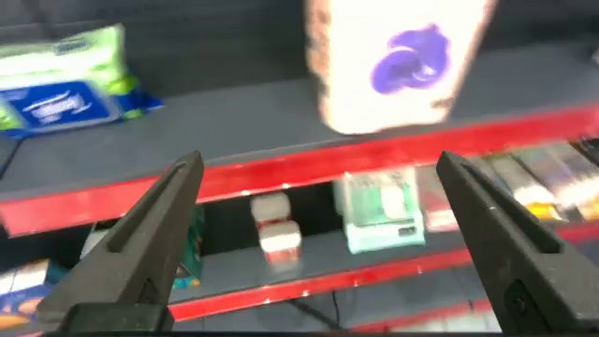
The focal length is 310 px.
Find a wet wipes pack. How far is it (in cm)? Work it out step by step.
Location: (65, 80)
Endpoints: (66, 38), (82, 126)
Size in pixels = sqrt((82 - 66)**2 + (126 - 38)**2) = 89 px
Actual size ~ 9.9 cm
Depth = focal length * actual size / size in pixels = 310 * 9.9 / 89 = 34.5 cm
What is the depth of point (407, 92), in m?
0.309
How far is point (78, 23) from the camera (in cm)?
47.7
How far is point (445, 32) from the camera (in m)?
0.268
